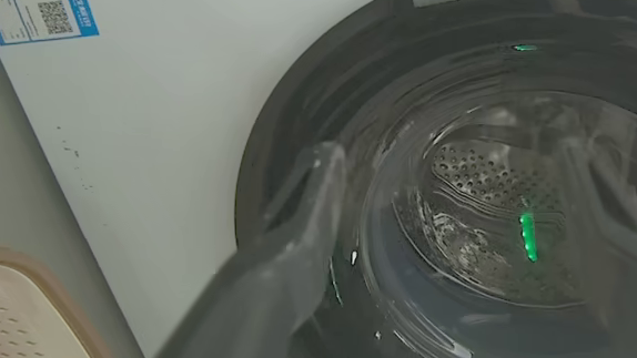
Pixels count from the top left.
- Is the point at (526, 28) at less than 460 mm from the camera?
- Yes.
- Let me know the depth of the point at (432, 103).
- 414 mm.
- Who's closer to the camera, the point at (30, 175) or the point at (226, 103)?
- The point at (226, 103).
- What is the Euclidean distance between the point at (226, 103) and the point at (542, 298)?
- 348 mm.
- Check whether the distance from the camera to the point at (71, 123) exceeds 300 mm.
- Yes.
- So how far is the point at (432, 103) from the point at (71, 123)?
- 354 mm.
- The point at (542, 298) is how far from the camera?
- 519 mm.
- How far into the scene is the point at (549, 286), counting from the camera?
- 510 mm.
